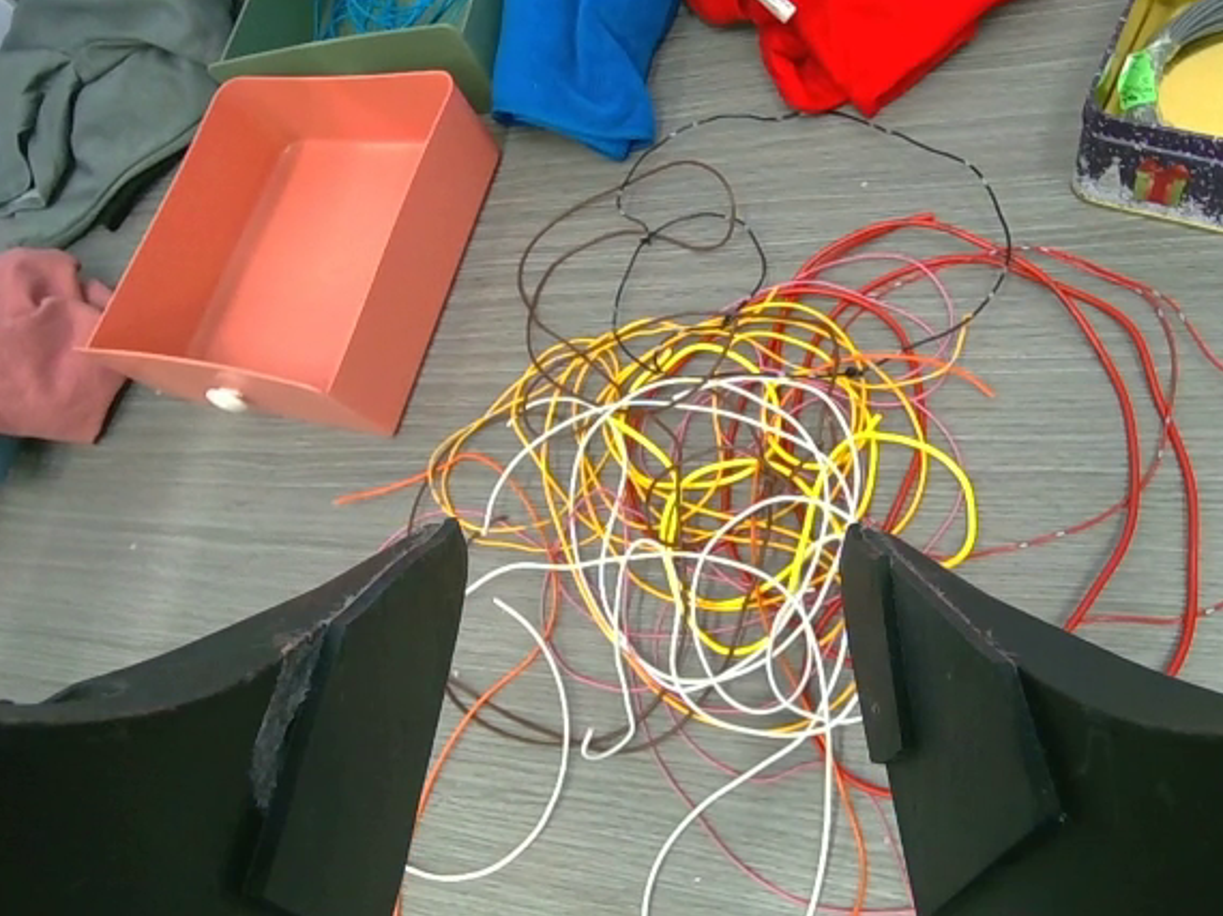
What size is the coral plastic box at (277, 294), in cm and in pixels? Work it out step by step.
Real size: about 20.8 cm
Opposite edges: (233, 410), (359, 79)
Size in pixels = sqrt((359 - 233)^2 + (410 - 79)^2) = 354 px
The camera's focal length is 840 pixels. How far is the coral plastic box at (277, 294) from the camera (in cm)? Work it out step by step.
Distance from the camera = focal length * real size / size in pixels = 840 * 20.8 / 354 = 49.4 cm
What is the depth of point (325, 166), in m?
0.549
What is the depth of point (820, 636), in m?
0.346
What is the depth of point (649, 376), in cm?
41.0
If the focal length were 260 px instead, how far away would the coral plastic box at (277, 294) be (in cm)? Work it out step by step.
Distance from the camera = focal length * real size / size in pixels = 260 * 20.8 / 354 = 15.3 cm
